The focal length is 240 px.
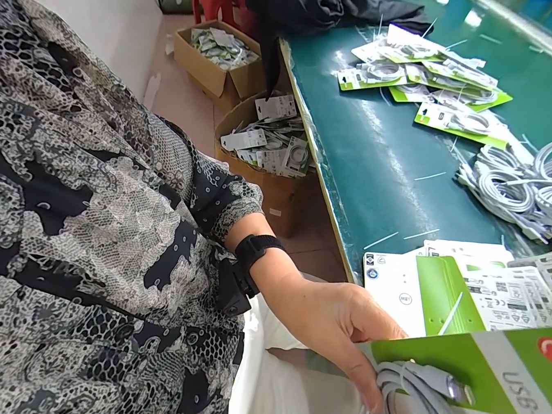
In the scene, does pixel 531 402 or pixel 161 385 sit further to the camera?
pixel 161 385

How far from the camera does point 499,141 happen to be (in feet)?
1.67

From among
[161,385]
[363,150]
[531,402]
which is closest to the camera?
[531,402]

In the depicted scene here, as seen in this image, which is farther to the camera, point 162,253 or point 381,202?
point 381,202

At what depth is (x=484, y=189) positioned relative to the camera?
0.43m

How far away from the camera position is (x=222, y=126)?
1.05 metres

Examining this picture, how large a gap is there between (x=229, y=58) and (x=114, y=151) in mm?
1611

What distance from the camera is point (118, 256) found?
0.619ft

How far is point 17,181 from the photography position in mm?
140

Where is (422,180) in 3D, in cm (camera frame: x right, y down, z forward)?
(27.5, -5.0, 46.0)

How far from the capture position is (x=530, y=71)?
30.76 inches

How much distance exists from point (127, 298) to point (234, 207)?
0.523ft

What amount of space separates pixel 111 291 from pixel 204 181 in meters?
0.17

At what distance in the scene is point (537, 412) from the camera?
0.09m

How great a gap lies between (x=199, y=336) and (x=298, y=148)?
813mm

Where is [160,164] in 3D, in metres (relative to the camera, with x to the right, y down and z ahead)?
(-0.122, -0.045, 0.258)

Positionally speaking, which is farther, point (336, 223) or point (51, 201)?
point (336, 223)

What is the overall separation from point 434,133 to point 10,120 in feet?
2.11

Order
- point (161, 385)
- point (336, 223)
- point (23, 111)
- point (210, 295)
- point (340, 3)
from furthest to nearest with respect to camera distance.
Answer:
1. point (340, 3)
2. point (336, 223)
3. point (210, 295)
4. point (161, 385)
5. point (23, 111)

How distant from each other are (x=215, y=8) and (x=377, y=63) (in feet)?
5.80

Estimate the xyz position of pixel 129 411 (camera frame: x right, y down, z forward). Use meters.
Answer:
(-0.107, 0.150, 0.179)

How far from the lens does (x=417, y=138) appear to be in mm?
523

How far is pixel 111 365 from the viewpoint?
0.591 ft
